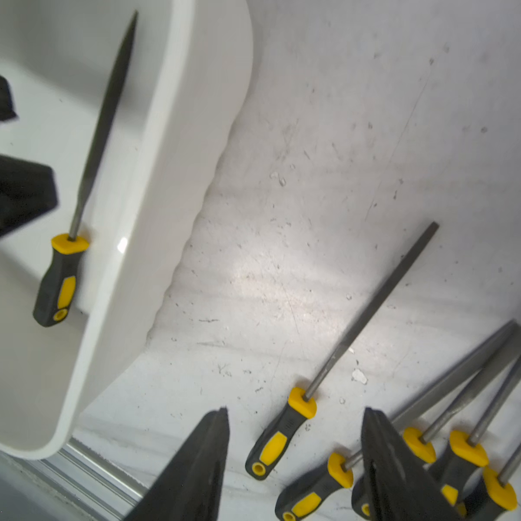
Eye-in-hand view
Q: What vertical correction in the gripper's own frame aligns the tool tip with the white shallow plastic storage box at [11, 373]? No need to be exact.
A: 4cm down
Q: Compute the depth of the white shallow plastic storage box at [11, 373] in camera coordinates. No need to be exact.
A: approximately 17cm
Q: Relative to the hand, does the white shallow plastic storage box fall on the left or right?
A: left
